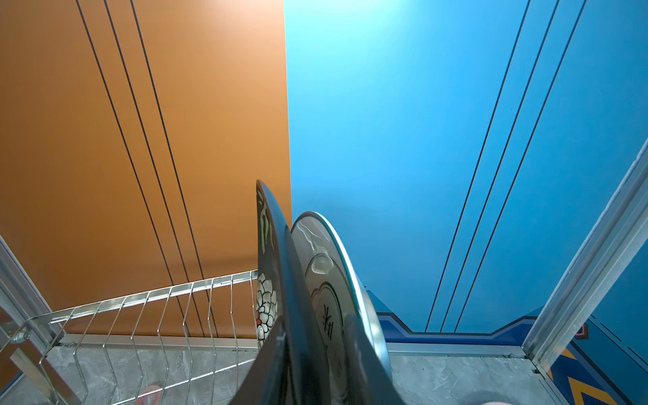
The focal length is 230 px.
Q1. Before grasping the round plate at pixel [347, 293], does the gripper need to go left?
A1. No

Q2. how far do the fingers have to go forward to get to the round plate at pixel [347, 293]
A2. It's 2.0 cm.

